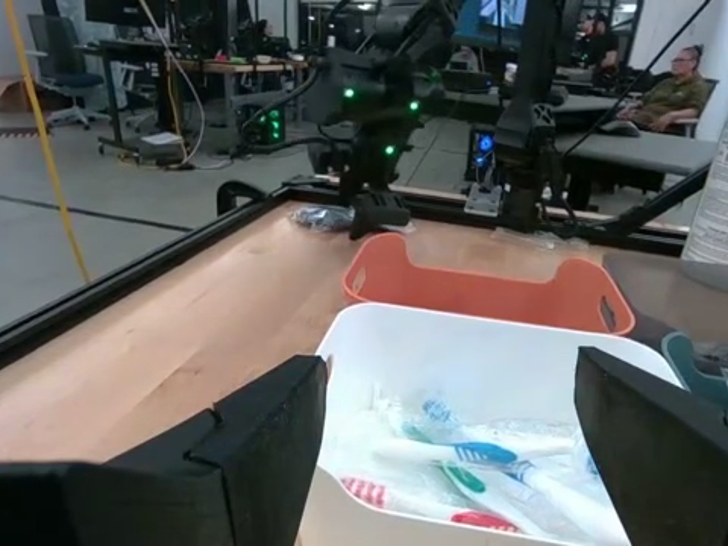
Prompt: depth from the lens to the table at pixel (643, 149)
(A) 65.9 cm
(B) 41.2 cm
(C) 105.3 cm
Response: (C)

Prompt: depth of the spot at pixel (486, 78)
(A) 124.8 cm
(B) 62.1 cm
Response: (A)

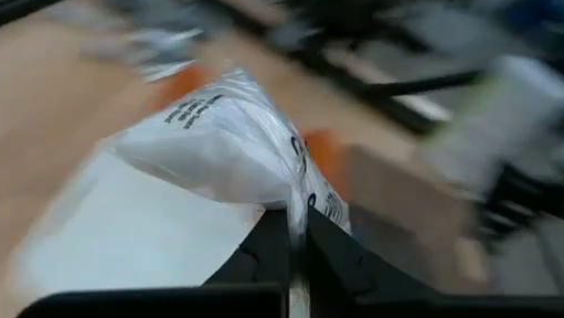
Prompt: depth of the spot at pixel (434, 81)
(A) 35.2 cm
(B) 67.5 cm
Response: (B)

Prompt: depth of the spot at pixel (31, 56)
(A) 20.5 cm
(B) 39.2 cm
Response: (B)

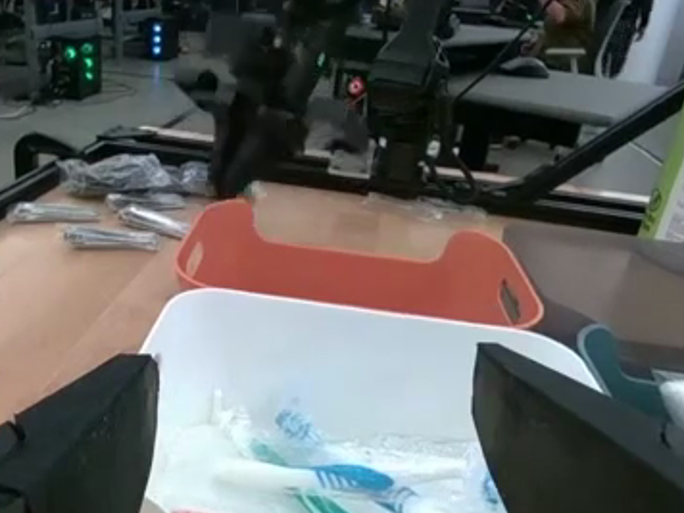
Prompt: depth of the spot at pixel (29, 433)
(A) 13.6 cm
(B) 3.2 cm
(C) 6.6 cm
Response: (C)

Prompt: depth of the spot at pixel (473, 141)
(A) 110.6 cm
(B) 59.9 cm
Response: (A)

